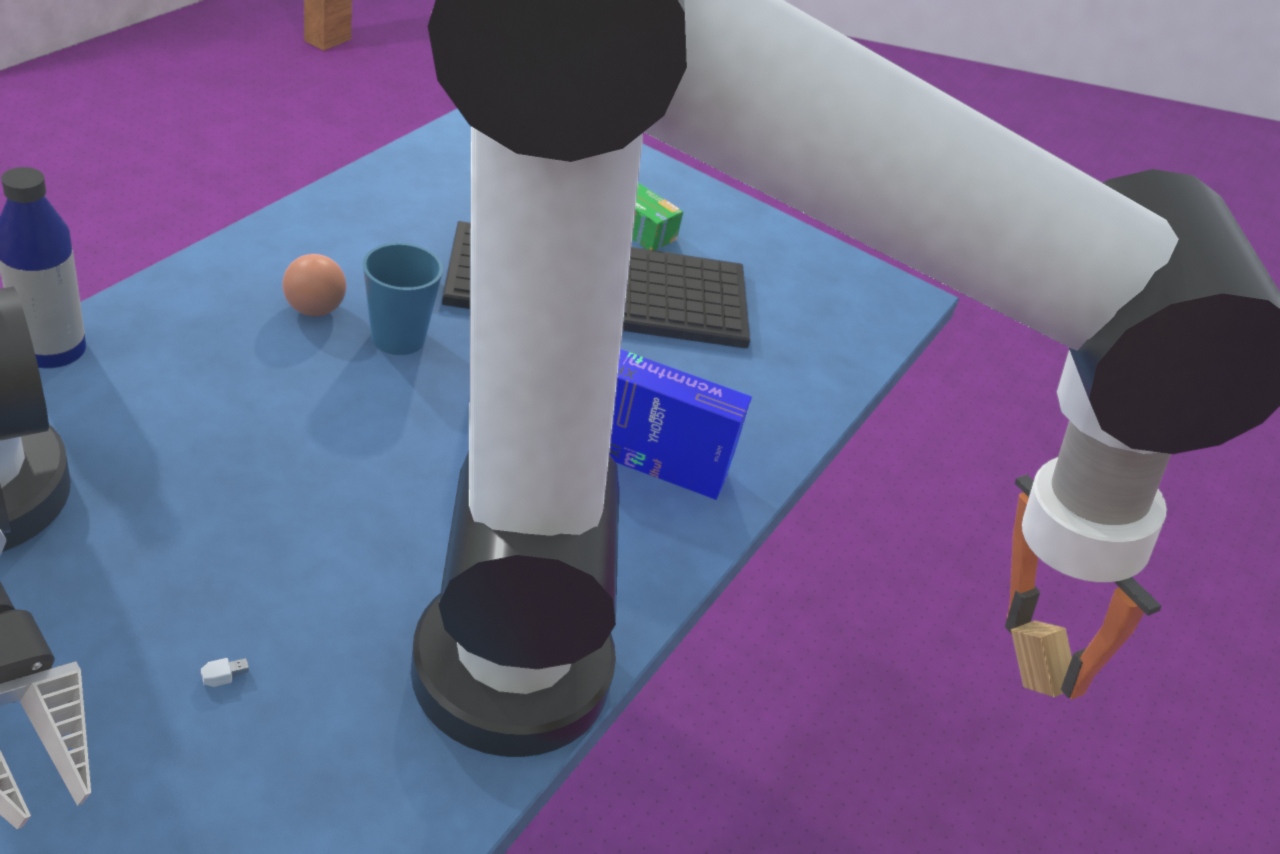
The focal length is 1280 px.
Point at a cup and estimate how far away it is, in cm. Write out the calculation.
Position in the image: (399, 306)
Opposite edges: (403, 243), (403, 354)
Size in the image = 354 - 243 = 111 px
Actual size ≈ 10.0 cm
Depth = focal length · actual size / size in the image = 1280 · 10.0 / 111 = 115.3 cm
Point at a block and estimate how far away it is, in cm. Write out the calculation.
Position in the image: (1042, 656)
Opposite edges: (1036, 621), (1052, 696)
Size in the image = √((1052 - 1036)² + (696 - 621)²) = 77 px
Actual size ≈ 5.3 cm
Depth = focal length · actual size / size in the image = 1280 · 5.3 / 77 = 88.1 cm
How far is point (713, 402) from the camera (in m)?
1.044
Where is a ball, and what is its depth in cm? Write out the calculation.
Position in the image: (314, 285)
Opposite edges: (283, 285), (345, 285)
Size in the image = 345 - 283 = 62 px
Actual size ≈ 5.4 cm
Depth = focal length · actual size / size in the image = 1280 · 5.4 / 62 = 111.5 cm
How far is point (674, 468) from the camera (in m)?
1.087
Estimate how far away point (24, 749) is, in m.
0.815
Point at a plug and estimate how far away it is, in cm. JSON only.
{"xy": [222, 671], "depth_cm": 87.0}
